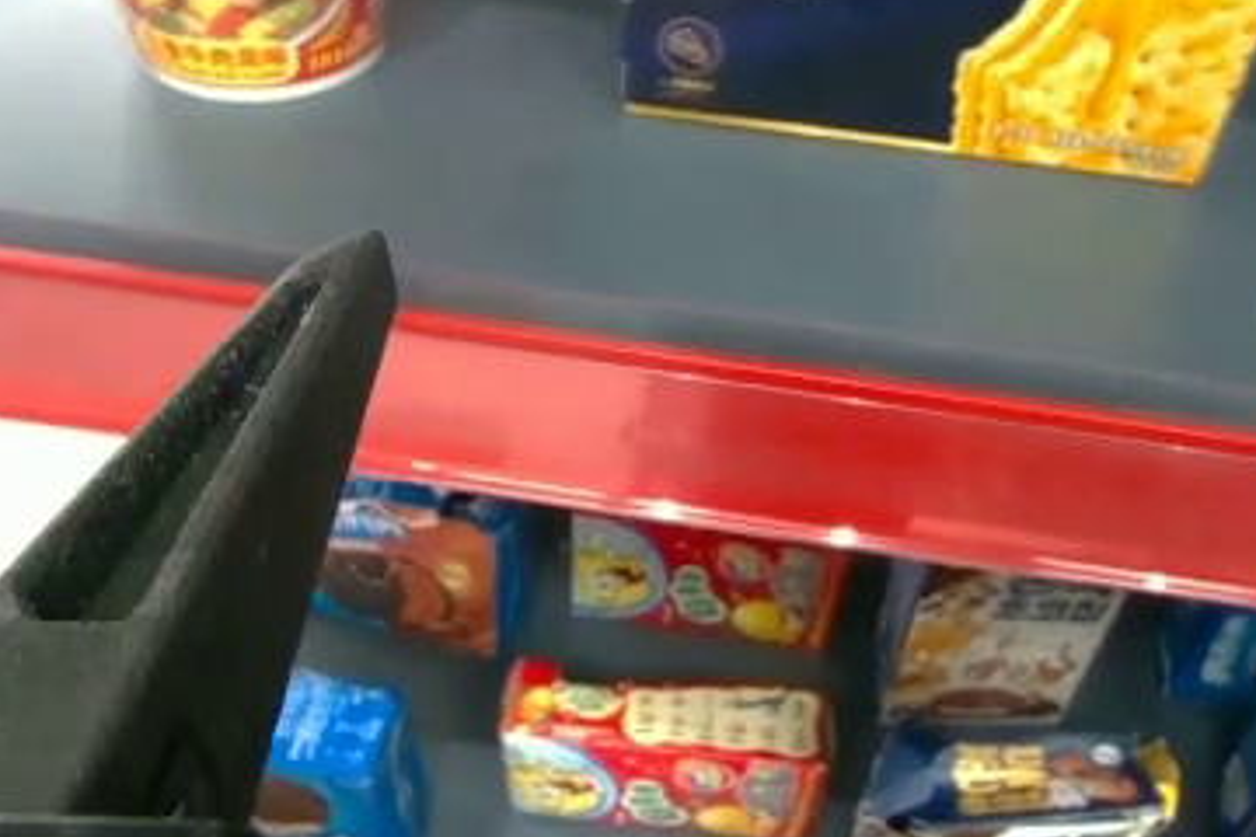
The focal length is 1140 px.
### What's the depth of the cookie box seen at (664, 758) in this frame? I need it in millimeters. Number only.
522

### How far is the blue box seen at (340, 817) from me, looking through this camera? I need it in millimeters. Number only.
510

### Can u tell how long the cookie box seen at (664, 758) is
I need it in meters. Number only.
0.149

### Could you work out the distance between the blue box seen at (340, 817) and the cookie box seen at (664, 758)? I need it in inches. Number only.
5.8

